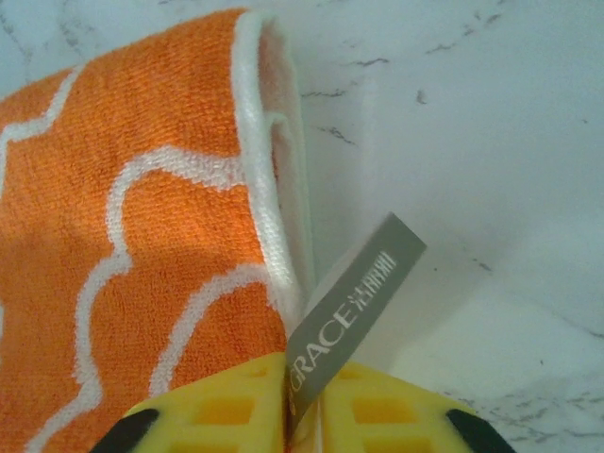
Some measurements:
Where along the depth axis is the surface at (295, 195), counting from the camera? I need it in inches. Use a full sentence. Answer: The depth of the surface at (295, 195) is 4.1 inches.
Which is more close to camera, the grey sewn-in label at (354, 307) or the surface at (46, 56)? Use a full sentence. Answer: Weighing the grey sewn-in label at (354, 307) against the surface at (46, 56) for camera distance, the nearer is the grey sewn-in label at (354, 307).
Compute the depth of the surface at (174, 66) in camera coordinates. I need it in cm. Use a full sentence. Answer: From the viewpoint of this photo, the surface at (174, 66) is 9.7 centimetres away.
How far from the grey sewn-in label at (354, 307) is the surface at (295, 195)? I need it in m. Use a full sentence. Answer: distance from the surface at (295, 195) to the grey sewn-in label at (354, 307) is roughly 0.040 metres
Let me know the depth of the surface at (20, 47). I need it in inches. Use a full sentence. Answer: The estimated depth of the surface at (20, 47) from the camera is 6.2 inches.
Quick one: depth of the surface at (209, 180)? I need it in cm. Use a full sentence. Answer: Looking through the camera, the surface at (209, 180) is about 9.4 centimetres away.
